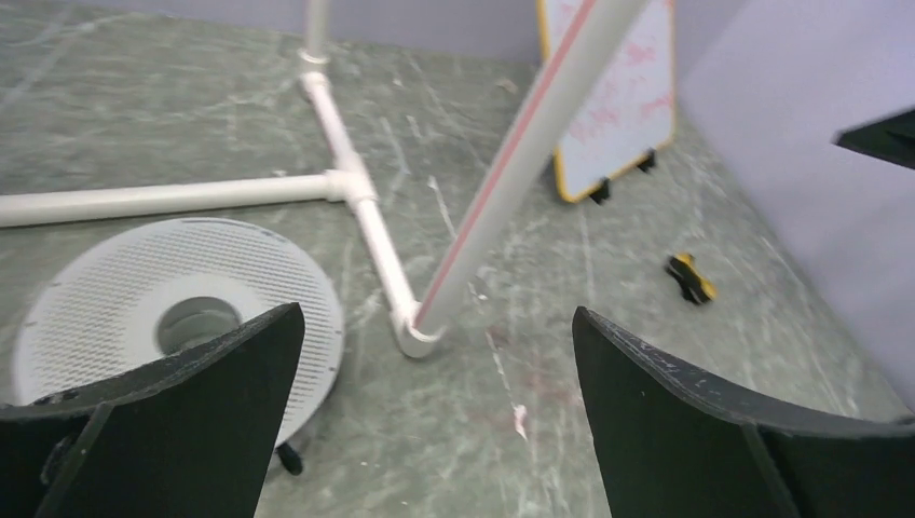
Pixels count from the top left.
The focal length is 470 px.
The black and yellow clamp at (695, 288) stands 3 centimetres high.
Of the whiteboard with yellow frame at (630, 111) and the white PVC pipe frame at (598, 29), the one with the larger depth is the whiteboard with yellow frame.
